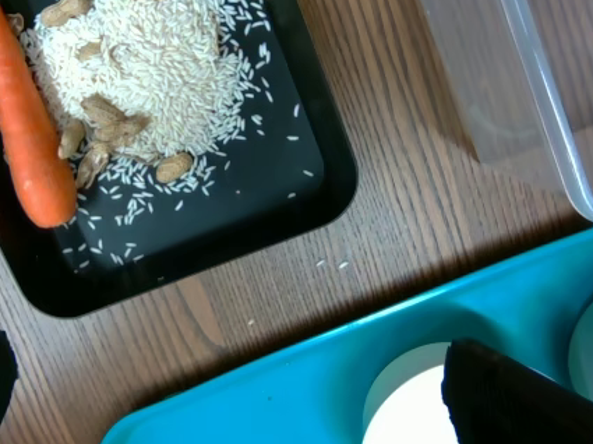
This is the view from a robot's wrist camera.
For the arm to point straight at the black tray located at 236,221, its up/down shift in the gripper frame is 6.0 cm down.
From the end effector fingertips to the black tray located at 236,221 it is 17.4 cm.
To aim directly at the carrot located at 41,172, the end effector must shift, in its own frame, down.
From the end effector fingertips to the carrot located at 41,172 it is 18.1 cm.
